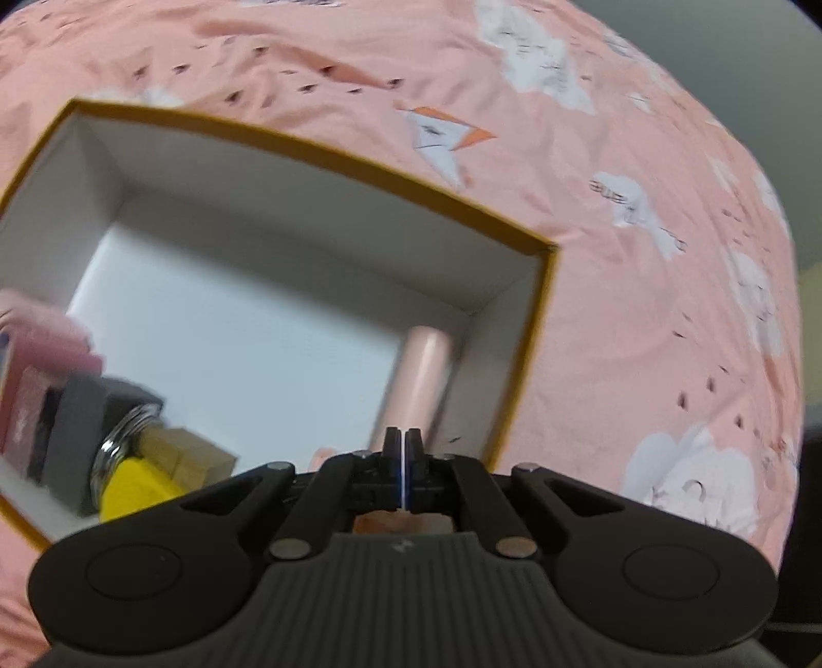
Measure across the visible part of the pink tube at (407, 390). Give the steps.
Physical size: about 3.4 cm
Edge pixels: (389, 385), (439, 400)
Size in the image = sqrt((439 - 389)^2 + (400 - 385)^2) = 52 px
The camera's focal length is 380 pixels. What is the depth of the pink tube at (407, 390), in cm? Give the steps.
Distance = focal length * physical size / size in the image = 380 * 3.4 / 52 = 24.8 cm
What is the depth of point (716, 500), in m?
0.237
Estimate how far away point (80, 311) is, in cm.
20.9
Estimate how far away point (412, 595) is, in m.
0.051
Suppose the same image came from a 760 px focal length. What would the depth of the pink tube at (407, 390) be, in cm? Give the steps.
Distance = focal length * physical size / size in the image = 760 * 3.4 / 52 = 49.7 cm
